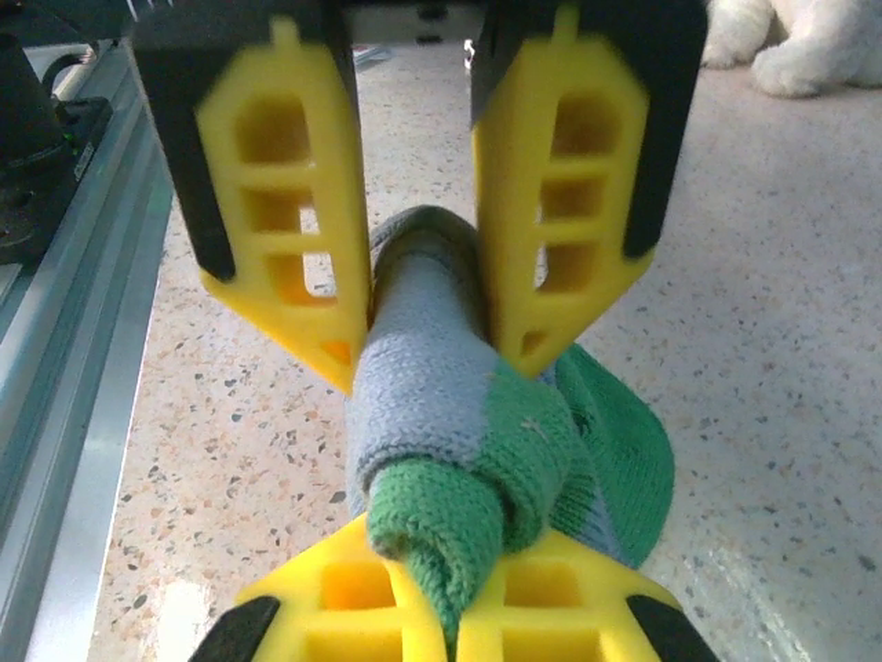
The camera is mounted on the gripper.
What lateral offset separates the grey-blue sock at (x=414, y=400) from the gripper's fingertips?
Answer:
0.005 m to the left.
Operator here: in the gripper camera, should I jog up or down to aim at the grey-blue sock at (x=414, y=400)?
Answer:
Up.
